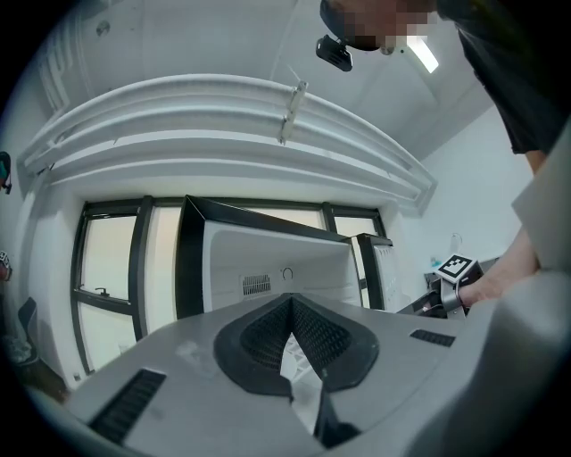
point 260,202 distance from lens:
45.5 inches
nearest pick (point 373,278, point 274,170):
Point 373,278
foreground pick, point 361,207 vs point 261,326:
Point 261,326
